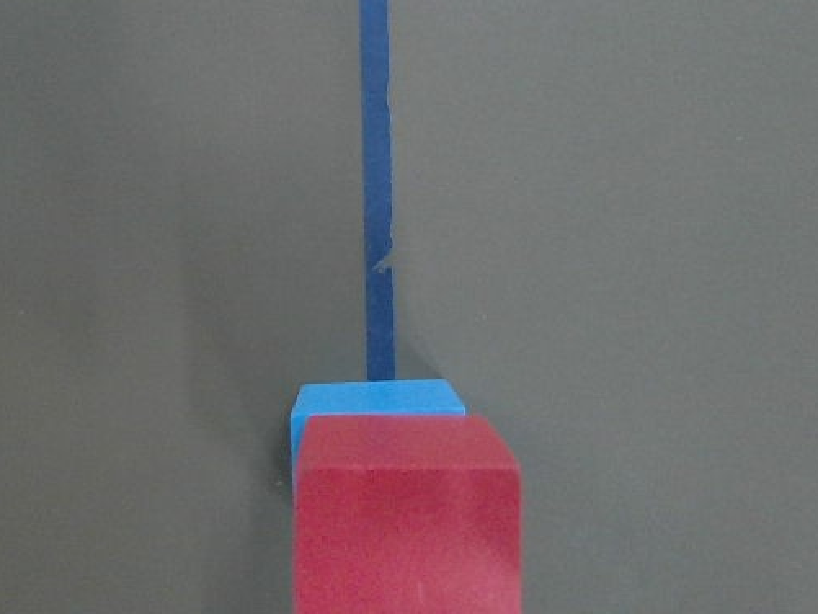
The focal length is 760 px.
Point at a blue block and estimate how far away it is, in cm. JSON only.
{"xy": [381, 397], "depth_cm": 23.2}
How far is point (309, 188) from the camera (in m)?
0.262
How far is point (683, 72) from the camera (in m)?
0.263
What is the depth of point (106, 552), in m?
0.260
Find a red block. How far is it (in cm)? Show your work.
Position in the image: (407, 498)
Endpoints: (296, 514), (520, 514)
Apparent span = 520 − 296 = 224 px
True span ≈ 5.0 cm
Distance from the camera = focal length × true span / apparent span = 760 × 5.0 / 224 = 17.0 cm
